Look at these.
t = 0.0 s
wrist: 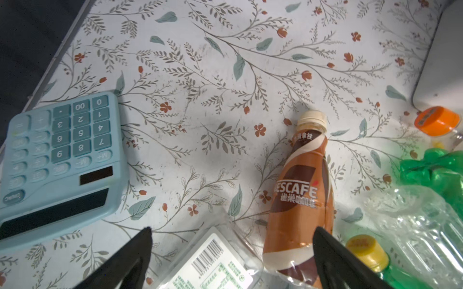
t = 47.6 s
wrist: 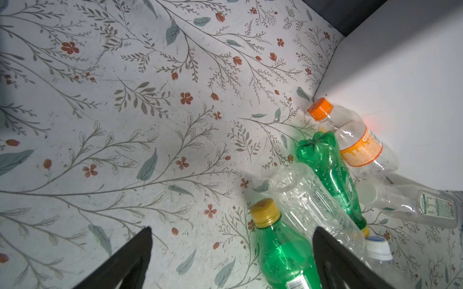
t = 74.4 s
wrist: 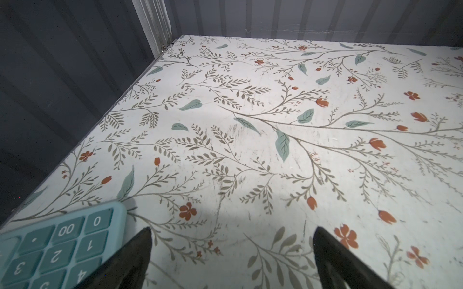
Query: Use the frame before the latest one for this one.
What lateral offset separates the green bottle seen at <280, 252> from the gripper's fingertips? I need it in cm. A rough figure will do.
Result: right by 5 cm
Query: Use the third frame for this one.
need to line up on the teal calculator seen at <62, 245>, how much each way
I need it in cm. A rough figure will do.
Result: left by 12 cm and down by 2 cm
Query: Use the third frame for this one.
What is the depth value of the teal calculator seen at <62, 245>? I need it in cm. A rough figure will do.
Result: 12 cm
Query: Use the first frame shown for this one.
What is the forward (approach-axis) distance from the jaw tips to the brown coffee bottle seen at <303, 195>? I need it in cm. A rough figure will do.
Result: 5 cm
